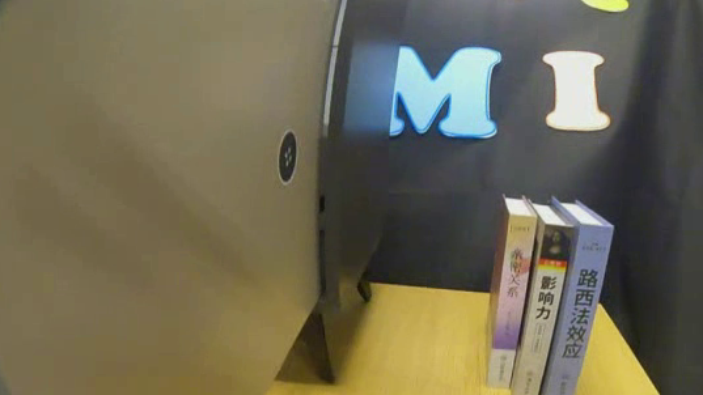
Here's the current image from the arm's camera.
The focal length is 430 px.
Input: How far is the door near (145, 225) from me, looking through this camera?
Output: Roughly 15.5 centimeters.
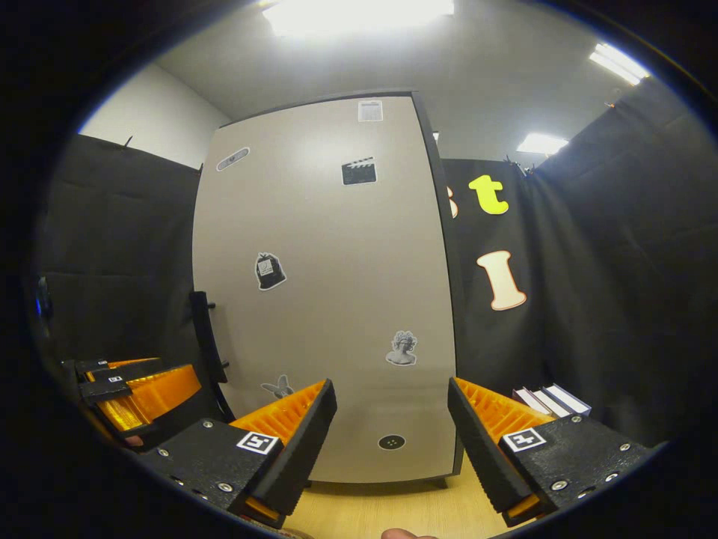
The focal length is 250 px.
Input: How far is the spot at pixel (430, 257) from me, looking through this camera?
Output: Roughly 29.1 centimeters.
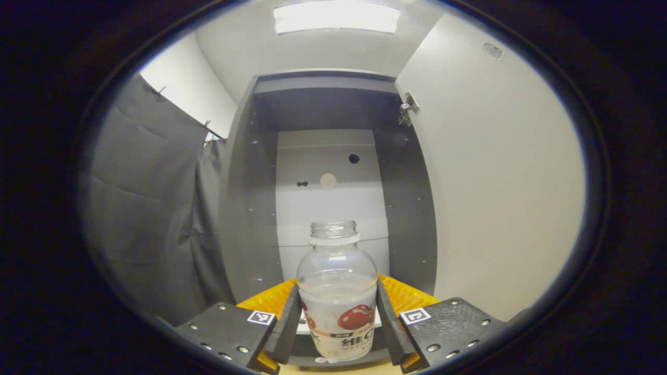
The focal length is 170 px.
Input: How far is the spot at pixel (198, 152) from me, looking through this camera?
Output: Roughly 76.7 centimeters.
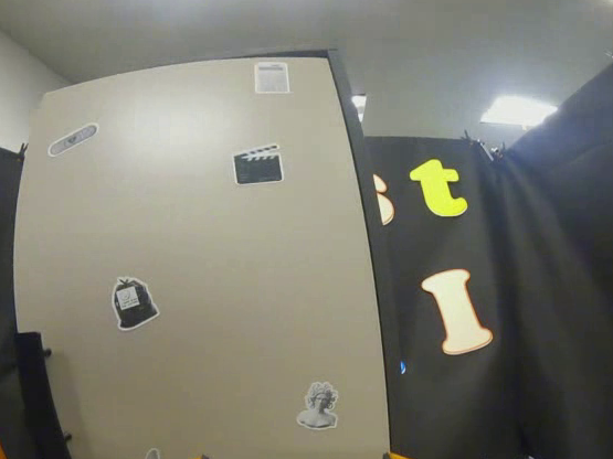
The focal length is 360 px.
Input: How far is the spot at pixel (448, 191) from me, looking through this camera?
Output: Roughly 127.5 centimeters.
